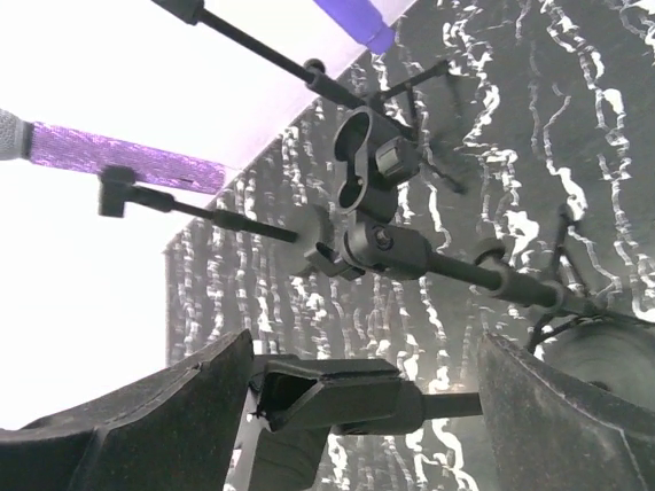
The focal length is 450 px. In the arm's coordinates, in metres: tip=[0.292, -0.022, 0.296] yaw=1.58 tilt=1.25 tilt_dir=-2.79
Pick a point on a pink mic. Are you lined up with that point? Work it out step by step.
Pink mic: pixel (41, 143)
Where the gripper would land if it went straight down: (626, 368)
Gap right in the image ≈ -0.367 m
Gap up in the image ≈ 0.202 m
Image right, in the arm's axes = (cos(yaw), sin(yaw)) = (cos(1.58), sin(1.58)) = (-0.009, 1.000)
Image up, in the arm's axes = (-sin(yaw), cos(yaw)) = (-1.000, -0.009)
Move = gap right × image right + gap up × image up = -0.367 × (-0.009, 1.000) + 0.202 × (-1.000, -0.009) = (-0.199, -0.369) m
Target = tip + move = (0.292, -0.022) + (-0.199, -0.369) = (0.093, -0.391) m
Length of the move = √((-0.199)² + (-0.369)²) = 0.419 m
Lined up (within 0.02 m)? 0.419 ≥ 0.02, so no
